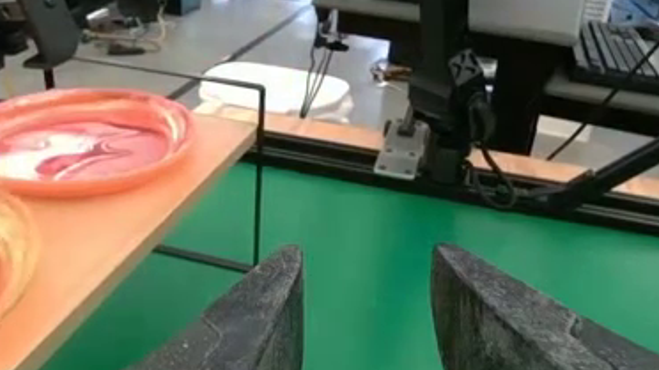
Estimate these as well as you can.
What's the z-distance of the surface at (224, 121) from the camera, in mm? 467mm
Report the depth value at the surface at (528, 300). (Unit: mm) 80mm
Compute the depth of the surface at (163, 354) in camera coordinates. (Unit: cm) 6.6cm
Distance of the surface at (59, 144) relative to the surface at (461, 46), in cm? 41.6cm
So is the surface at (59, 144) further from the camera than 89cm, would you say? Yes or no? no
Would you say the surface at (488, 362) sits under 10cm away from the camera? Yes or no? yes
